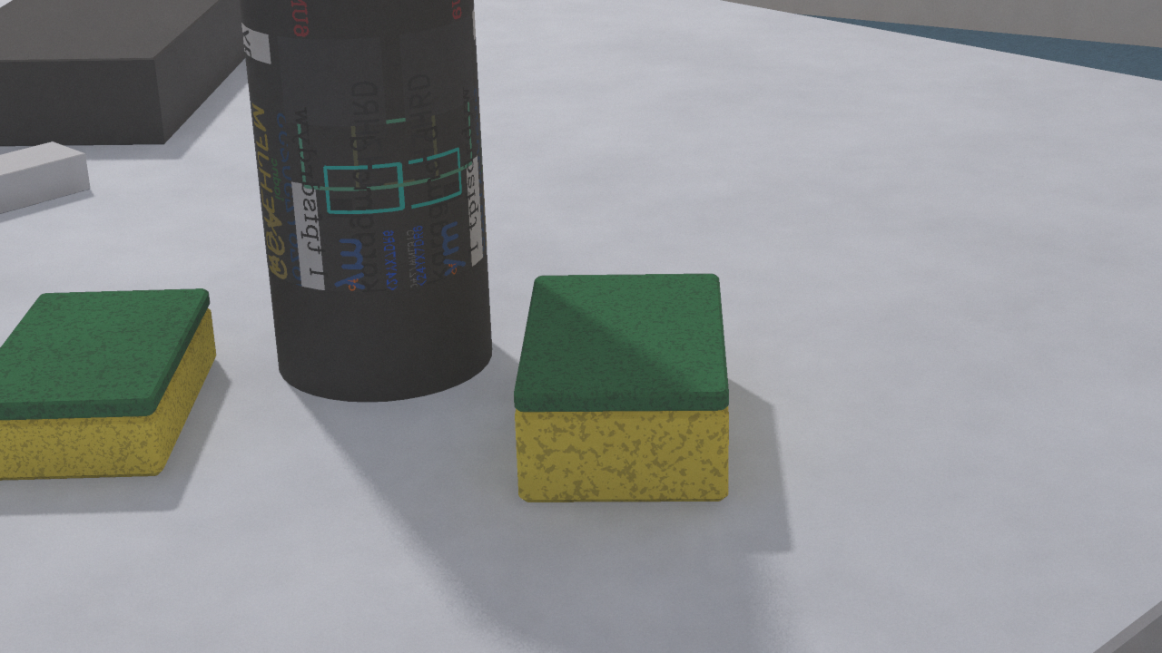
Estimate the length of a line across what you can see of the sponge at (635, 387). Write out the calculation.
Physical size ≈ 6.2 cm
Edge pixels: (515, 389), (728, 387)
Size in the image = √((728 - 515)² + (389 - 387)²) = 213 px
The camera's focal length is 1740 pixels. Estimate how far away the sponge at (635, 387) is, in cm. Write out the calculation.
Distance = focal length · physical size / size in the image = 1740 · 6.2 / 213 = 50.6 cm
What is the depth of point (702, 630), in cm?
45.1
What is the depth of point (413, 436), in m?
0.560
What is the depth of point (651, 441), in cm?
50.5
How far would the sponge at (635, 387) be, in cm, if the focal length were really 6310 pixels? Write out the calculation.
Distance = focal length · physical size / size in the image = 6310 · 6.2 / 213 = 183.7 cm
